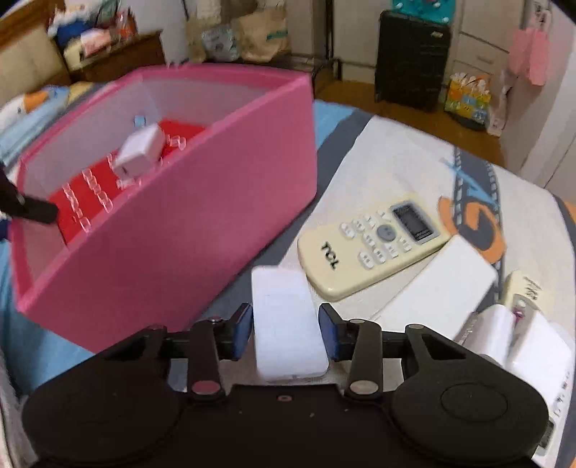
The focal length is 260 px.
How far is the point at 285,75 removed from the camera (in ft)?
0.515

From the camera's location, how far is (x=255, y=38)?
1.063 metres

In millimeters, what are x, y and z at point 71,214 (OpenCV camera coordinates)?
(-238, -41, 227)

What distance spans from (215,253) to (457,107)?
155.7 cm

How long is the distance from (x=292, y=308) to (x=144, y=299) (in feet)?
0.267

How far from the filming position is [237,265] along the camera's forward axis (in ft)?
0.621

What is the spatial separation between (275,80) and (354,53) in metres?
1.465

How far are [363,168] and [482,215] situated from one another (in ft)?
0.438

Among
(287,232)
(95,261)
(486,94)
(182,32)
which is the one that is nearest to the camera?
(95,261)

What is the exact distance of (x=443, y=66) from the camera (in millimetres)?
889

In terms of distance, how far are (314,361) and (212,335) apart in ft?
0.168

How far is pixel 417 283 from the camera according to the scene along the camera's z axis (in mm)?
172

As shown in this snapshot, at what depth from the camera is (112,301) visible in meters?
0.113

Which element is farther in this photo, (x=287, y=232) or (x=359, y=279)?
(x=287, y=232)

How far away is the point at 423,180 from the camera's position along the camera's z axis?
0.785 ft

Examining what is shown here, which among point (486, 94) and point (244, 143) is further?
point (486, 94)

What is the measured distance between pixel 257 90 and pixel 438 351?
20.6cm

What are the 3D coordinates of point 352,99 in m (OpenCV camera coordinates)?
(0.351, -0.790, 1.204)

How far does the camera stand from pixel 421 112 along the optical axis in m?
1.145

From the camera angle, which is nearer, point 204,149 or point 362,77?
point 204,149

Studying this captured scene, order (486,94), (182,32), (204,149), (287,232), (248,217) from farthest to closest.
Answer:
(182,32), (486,94), (287,232), (248,217), (204,149)

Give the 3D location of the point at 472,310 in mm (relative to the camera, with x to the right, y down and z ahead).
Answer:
(133, 42, 153)

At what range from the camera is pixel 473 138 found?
103.4 cm
